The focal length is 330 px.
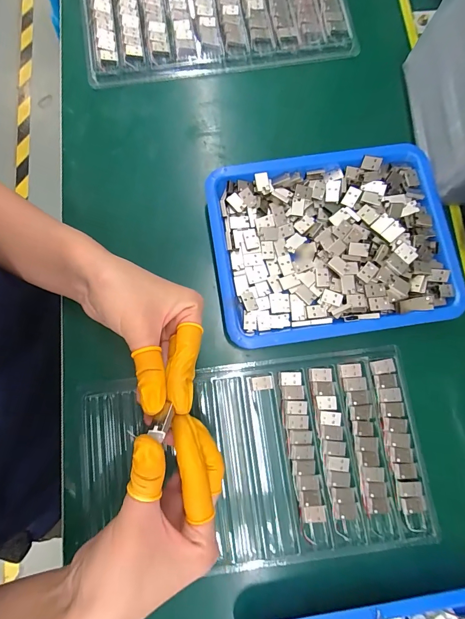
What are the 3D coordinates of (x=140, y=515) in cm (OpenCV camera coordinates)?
(-5.4, 12.0, 19.5)

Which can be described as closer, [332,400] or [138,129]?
[332,400]

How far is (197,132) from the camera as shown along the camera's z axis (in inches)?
13.82

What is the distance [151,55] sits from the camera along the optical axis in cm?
35.3

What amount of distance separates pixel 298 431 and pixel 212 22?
17.21 inches

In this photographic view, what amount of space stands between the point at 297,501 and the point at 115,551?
0.159 m

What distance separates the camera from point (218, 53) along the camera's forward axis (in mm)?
356

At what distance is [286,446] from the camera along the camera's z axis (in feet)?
0.972

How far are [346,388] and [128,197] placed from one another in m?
0.280

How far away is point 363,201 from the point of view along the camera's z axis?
32.0cm

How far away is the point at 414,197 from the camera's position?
1.051 ft

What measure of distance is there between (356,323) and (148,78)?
33.8cm

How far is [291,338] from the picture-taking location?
291 millimetres

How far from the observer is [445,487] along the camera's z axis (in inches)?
12.66

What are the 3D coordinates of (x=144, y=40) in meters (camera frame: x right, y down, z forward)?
(-0.097, -0.297, 0.354)

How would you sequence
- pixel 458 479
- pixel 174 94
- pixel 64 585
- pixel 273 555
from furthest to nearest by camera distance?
1. pixel 174 94
2. pixel 458 479
3. pixel 273 555
4. pixel 64 585

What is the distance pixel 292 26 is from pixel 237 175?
20.1 centimetres

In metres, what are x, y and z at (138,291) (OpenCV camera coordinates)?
(-0.065, -0.012, 0.226)

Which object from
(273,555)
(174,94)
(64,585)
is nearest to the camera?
(64,585)

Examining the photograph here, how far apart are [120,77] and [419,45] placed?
31.0cm

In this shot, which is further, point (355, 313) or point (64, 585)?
point (355, 313)

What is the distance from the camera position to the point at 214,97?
359 millimetres

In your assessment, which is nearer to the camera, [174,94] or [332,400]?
[332,400]
